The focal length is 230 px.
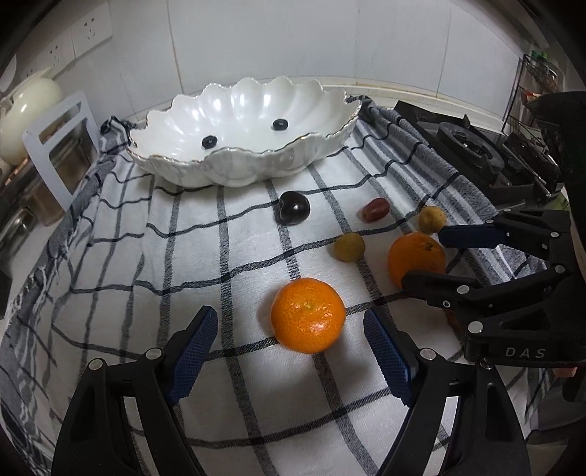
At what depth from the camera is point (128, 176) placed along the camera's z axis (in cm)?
26.3

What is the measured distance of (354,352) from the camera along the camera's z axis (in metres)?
0.131

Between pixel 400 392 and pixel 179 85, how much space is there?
0.479 meters

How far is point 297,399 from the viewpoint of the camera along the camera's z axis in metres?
0.115

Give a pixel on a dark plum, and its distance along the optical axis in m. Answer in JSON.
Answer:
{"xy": [292, 212], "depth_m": 0.183}

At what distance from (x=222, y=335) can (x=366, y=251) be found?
128 mm

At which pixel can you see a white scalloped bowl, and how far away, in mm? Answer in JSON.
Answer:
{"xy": [190, 114], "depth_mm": 280}

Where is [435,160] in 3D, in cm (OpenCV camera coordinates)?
(16.3, -9.9, 20.1)

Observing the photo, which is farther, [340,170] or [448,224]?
[340,170]

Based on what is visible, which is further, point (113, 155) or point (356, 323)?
point (113, 155)

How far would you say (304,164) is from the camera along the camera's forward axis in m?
0.197

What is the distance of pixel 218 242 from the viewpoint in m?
0.185

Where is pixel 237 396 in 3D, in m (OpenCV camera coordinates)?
(-0.033, 0.092, 0.115)

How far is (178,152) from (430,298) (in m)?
0.307

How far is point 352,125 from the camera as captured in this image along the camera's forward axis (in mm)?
182

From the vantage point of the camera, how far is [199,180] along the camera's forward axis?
0.183m

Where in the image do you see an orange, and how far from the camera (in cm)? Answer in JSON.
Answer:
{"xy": [308, 319], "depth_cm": 11.4}

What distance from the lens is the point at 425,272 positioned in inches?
4.68

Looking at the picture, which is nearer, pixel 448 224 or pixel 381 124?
pixel 448 224

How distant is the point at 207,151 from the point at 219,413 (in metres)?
0.286
